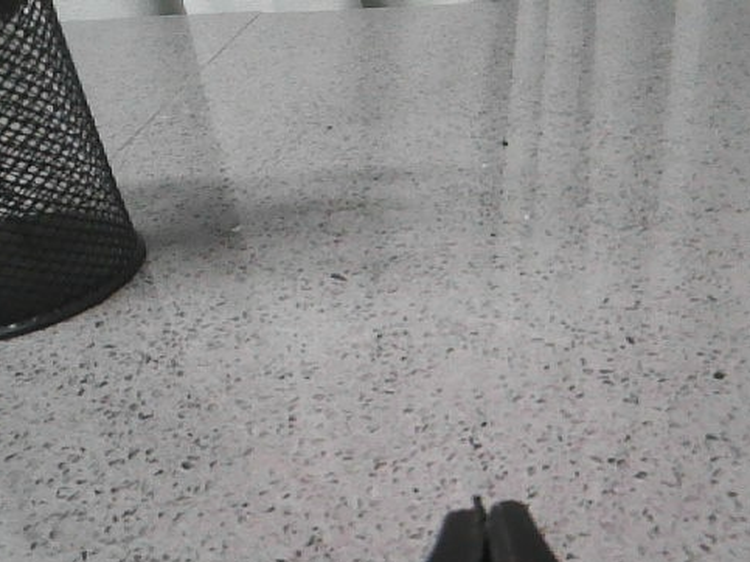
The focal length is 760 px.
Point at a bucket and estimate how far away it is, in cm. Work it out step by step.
Position in the image: (45, 188)
Edges: (65, 41), (65, 319)
Apparent size = 319 − 41 = 278 px
Actual size ≈ 8.5 cm
Distance = focal length × actual size / apparent size = 760 × 8.5 / 278 = 23.2 cm
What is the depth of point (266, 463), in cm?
18.8
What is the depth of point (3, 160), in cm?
22.9
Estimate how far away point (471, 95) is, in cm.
39.6
